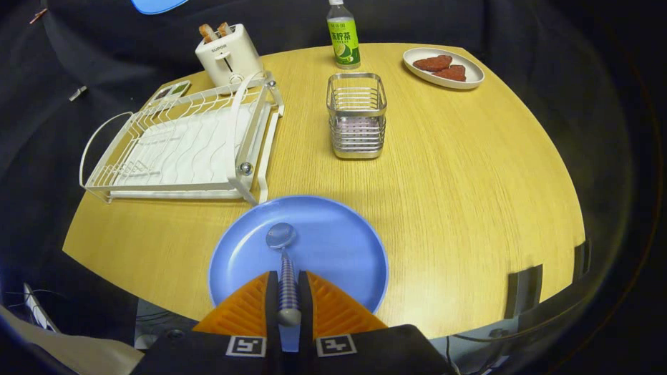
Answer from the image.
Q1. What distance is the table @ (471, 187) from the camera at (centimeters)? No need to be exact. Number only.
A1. 29

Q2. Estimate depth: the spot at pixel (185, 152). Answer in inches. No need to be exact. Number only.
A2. 15

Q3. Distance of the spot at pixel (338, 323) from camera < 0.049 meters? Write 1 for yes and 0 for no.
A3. 0

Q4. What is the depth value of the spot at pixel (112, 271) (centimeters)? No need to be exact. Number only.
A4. 26

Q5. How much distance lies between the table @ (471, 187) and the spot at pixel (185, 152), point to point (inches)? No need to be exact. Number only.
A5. 20

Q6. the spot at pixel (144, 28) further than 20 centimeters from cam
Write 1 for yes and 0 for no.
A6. 1

